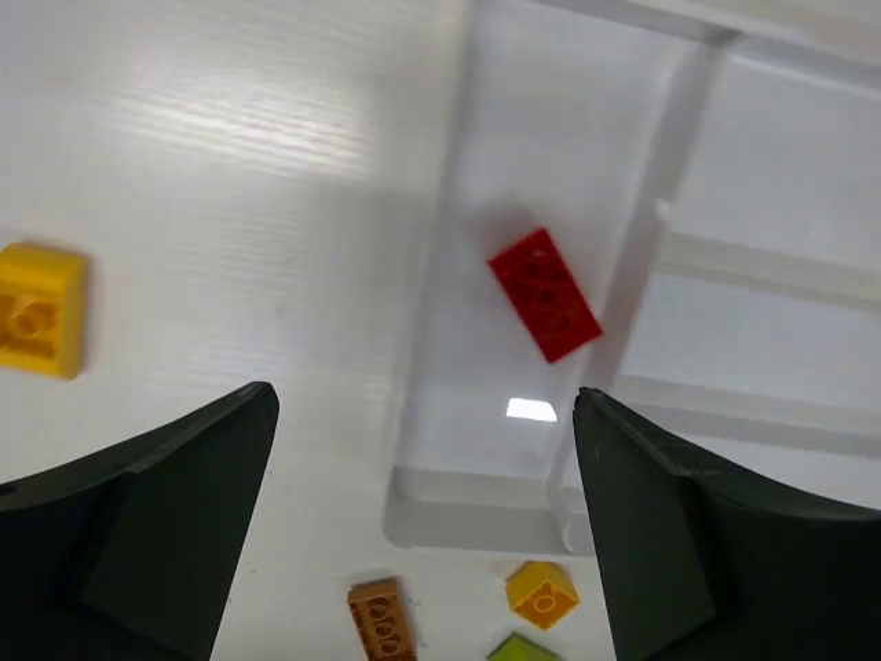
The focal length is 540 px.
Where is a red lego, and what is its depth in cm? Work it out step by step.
Location: (530, 269)
Edges: (516, 243), (575, 348)
Apparent size = √((575 - 516)² + (348 - 243)²) = 120 px
Physical size ≈ 6.1 cm
Depth = focal length · physical size / apparent size = 540 · 6.1 / 120 = 27.4 cm
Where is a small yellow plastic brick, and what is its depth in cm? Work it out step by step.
Location: (41, 281)
Edges: (38, 371), (44, 250)
Apparent size = √((44 - 38)² + (371 - 250)²) = 121 px
Physical size ≈ 5.7 cm
Depth = focal length · physical size / apparent size = 540 · 5.7 / 121 = 25.4 cm
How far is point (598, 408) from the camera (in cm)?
12.4
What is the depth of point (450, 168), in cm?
25.4
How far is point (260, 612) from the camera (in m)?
0.344
